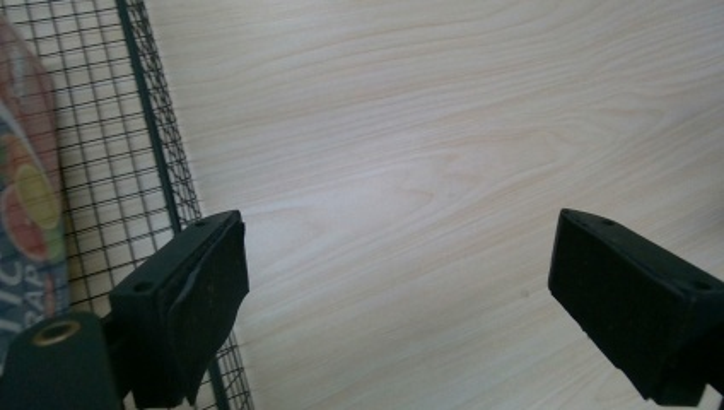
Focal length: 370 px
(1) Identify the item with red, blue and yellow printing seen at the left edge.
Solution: It is a printed package that appears to be for some kind of wrap.
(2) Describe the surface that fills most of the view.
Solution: Pale, light wood-grain surface
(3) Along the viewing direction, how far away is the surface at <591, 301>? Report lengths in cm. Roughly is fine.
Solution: 8 centimetres
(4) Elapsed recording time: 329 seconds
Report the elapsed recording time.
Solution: 329 seconds
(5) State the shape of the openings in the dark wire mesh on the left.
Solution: Small squares or rectangles
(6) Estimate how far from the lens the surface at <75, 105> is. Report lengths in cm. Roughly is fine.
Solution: 22 centimetres
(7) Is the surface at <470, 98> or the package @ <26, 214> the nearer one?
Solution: The package @ <26, 214>
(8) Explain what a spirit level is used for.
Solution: A spirit level is used to check whether a surface is perfectly horizontal or vertical.
